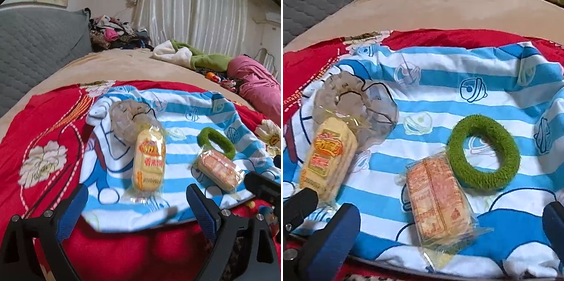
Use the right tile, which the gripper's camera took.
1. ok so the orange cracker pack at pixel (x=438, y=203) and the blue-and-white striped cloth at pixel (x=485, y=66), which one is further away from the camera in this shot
the blue-and-white striped cloth
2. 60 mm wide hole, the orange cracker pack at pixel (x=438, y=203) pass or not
yes
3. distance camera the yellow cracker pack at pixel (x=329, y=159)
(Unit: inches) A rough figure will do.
7 in
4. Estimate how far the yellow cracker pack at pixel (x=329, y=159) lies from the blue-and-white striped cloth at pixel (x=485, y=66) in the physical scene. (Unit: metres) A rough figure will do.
0.20 m
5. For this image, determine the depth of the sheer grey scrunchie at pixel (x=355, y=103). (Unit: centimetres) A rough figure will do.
22 cm
